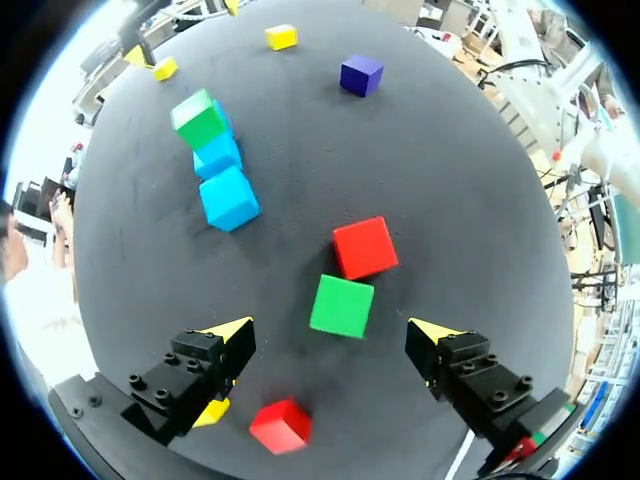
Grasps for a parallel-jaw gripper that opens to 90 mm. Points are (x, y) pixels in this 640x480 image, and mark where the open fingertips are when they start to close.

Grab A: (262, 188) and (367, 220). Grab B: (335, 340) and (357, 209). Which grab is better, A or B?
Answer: B

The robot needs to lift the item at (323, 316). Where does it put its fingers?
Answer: [[297, 295], [399, 263]]

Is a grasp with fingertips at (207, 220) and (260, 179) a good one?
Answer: Yes

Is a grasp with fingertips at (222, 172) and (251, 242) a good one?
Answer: No

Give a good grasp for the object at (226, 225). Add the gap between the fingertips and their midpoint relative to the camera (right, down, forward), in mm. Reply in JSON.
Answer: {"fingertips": [[206, 221], [266, 186]], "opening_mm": 54, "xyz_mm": [-69, -30, 142]}

